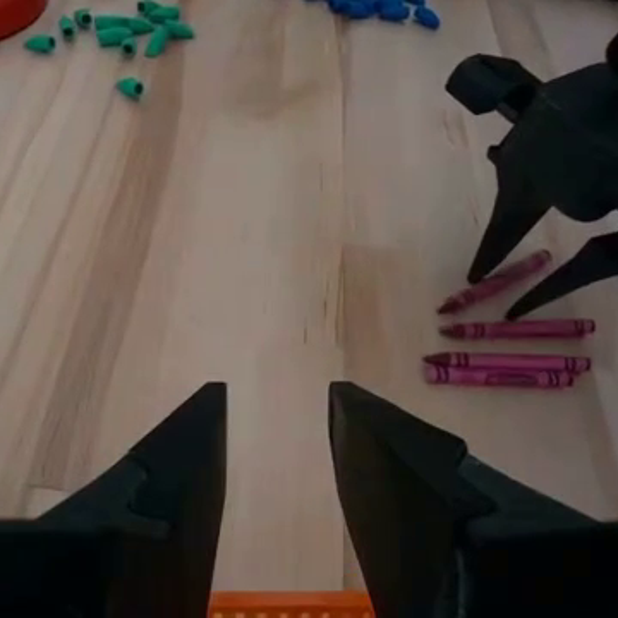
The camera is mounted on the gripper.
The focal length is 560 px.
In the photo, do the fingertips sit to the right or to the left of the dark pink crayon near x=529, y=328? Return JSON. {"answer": "left"}
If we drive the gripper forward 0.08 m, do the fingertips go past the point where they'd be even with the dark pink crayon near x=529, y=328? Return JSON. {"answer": false}
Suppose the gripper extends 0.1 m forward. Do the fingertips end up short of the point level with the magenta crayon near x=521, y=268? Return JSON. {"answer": true}
